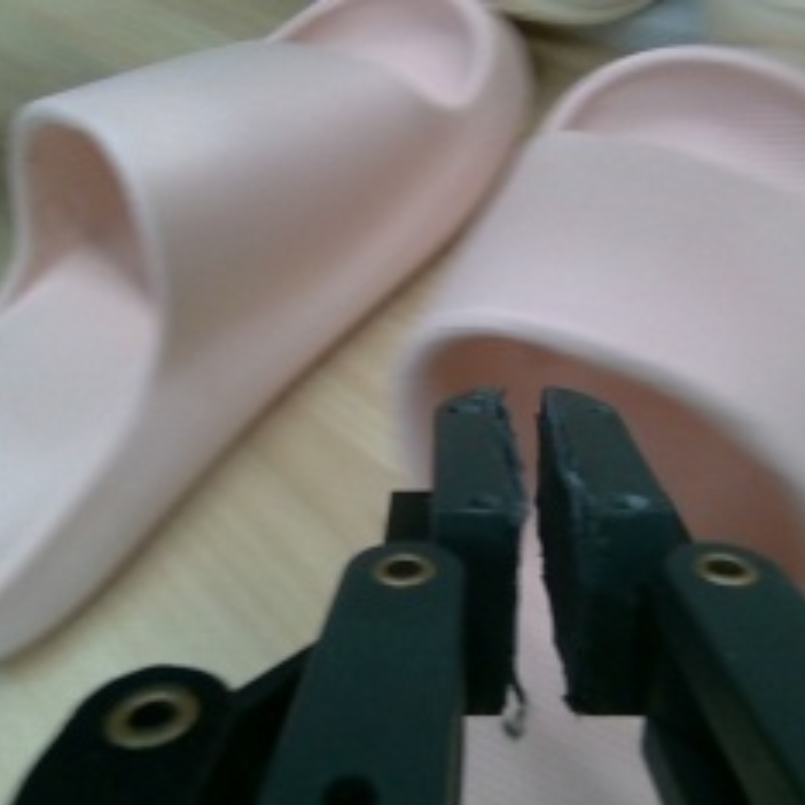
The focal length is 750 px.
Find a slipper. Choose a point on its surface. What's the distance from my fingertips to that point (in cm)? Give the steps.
Where the fingertips would meet: pixel (518, 455), depth ~ 11.2 cm
Slipper: pixel (245, 180), depth ~ 17.7 cm
Ahead = object depth - fingertip depth = 17.7 - 11.2 = 6.5 cm
Right of the fingertips ~ -6.0 cm
Down from the fingertips ~ -6.2 cm
Distance = sqrt(ahead**2 + right**2 + down**2) = sqrt(6.5**2 + (-6.0)**2 + (-6.2)**2) = 10.8 cm
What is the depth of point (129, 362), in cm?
21.9
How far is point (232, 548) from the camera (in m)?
0.21
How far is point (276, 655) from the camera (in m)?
0.19
